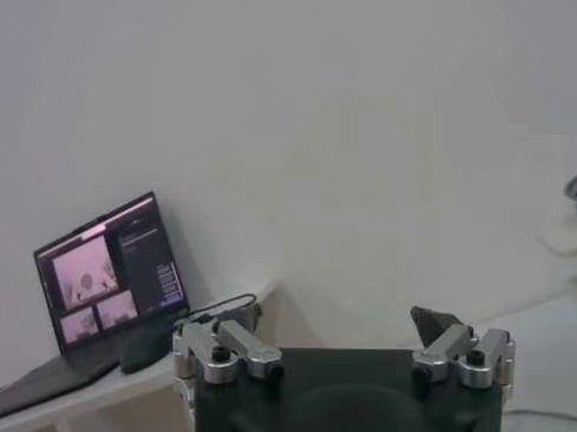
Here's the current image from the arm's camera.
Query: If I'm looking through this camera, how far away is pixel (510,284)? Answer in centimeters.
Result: Looks like 61.7cm.
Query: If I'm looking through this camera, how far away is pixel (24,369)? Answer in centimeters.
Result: Looks like 102.3cm.
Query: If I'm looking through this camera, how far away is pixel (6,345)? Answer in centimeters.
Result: Looks like 103.6cm.
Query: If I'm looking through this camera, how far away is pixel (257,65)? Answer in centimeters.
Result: Looks like 71.4cm.
